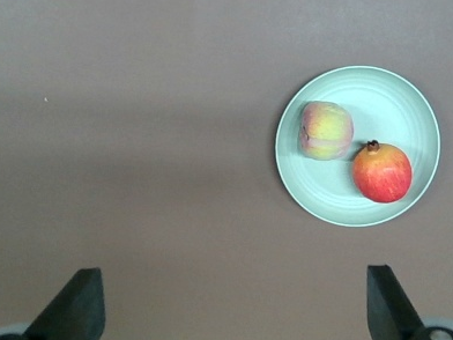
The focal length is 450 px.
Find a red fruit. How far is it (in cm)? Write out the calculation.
Position in the image: (381, 171)
Edges: (351, 172), (411, 172)
Span in the image = 411 - 351 = 60 px
True span: about 7.8 cm
Depth = focal length * true span / span in the image = 450 * 7.8 / 60 = 58.5 cm
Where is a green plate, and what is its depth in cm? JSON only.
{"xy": [391, 104], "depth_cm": 62.9}
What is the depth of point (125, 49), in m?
0.629
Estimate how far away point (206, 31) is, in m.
0.624
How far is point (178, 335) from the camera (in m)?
0.683
